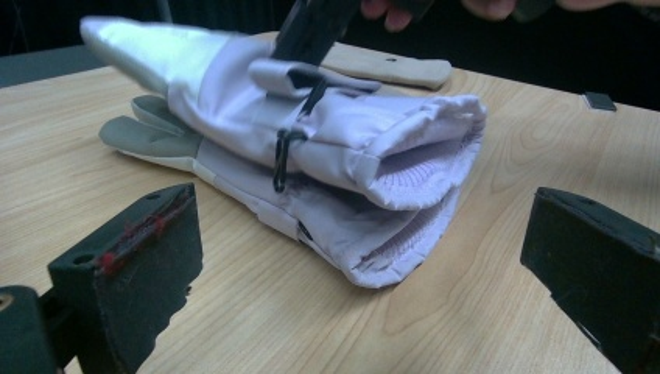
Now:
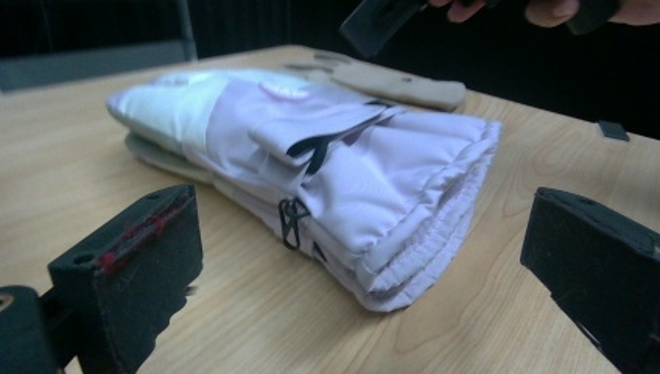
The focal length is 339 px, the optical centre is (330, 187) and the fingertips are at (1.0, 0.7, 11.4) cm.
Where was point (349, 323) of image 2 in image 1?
[337, 306]
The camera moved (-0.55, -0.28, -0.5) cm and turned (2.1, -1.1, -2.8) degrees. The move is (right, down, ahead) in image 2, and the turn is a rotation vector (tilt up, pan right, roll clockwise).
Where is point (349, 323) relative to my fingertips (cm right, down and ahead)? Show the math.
Match in image 1: (337, 306)
Lens distortion: small
Corrected for the turn = (337, 306) rotated by (-2.1, 1.1, 2.8) degrees = (337, 321)
Parallax in x = 337 − 349 = -12 px
Pixels from centre = 337 − 330 = 7 px
Depth = (focal length × move right − pixels from centre × move ahead) ÷ parallax = (339 × (-0.55) − 7 × (-0.5)) ÷ (-12) = (-186.45 − (-3.5)) ÷ (-12) = -182.95 ÷ (-12) = 15.2 cm
Right of the camera = (x − centre x) × depth ÷ focal length = (349 − 330) × 15.2 ÷ 339 = 0.9 cm
Down from the camera = (y − centre y) × depth ÷ focal length = (323 − 187) × 15.2 ÷ 339 = 6.1 cm
Offset = (right, down, depth) − fingertips = (0.9, 6.1, 15.2) − (1.0, 0.7, 11.4) = (-0.1, 5.4, 3.8) cm
Between the fingers? no
